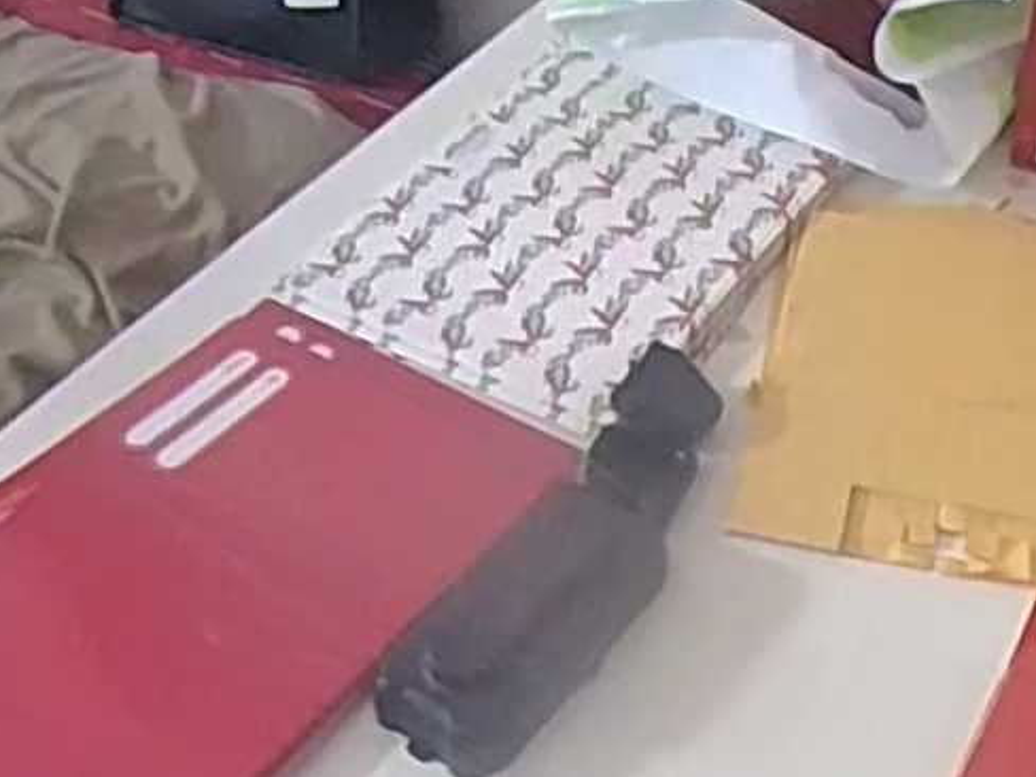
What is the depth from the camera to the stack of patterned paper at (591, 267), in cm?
66.4
